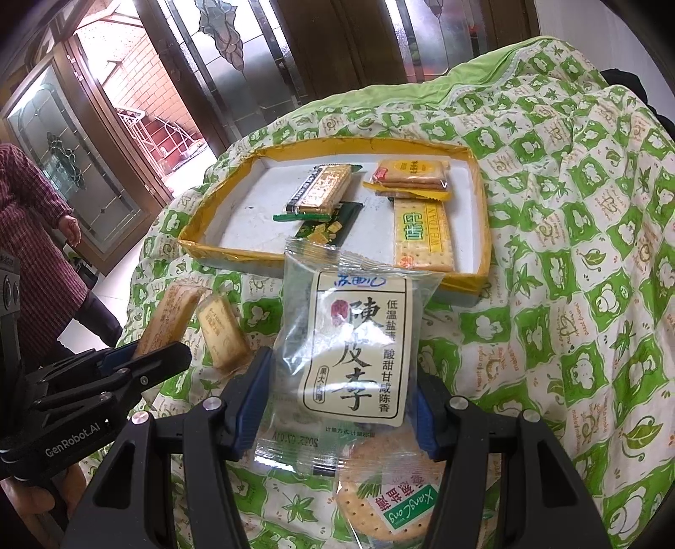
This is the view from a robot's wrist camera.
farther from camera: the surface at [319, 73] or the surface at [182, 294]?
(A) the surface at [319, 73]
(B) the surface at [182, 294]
A

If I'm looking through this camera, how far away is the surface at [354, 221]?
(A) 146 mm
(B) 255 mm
B

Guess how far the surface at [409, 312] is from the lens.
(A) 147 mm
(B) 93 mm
B

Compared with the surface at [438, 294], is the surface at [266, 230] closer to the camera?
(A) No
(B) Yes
A

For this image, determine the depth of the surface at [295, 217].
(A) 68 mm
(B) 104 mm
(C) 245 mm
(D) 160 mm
C

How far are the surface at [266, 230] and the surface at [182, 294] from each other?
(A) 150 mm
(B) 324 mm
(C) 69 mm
A

